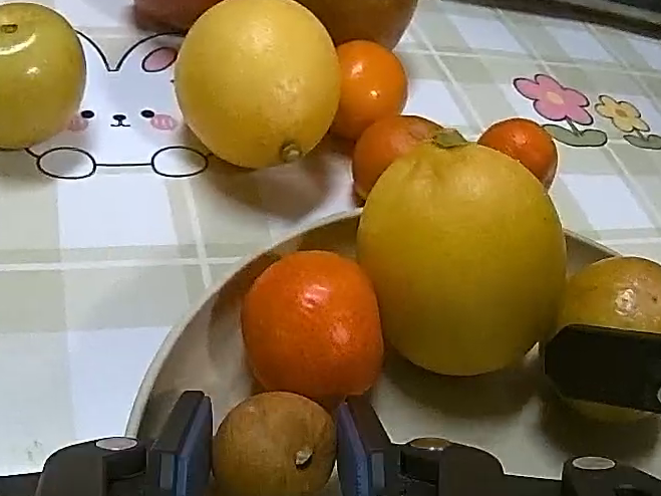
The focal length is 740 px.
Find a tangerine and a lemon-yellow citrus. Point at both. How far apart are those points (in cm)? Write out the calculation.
Tangerine: pixel (311, 324), depth ≈ 15.8 cm
Lemon-yellow citrus: pixel (259, 78), depth ≈ 21.8 cm
Offset across the image ≈ 6.6 cm
Depth offset = 21.8 - 15.8 = 6.0 cm
Straight-line distance = √(offset across the image² + depth offset²) = √(6.6² + 6.0²) = 8.9 cm
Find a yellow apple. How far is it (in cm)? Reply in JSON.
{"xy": [15, 73], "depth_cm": 20.7}
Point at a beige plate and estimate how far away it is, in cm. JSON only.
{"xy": [184, 349], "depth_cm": 16.2}
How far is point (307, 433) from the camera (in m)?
0.138
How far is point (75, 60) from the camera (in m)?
0.221
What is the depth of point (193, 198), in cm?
23.2
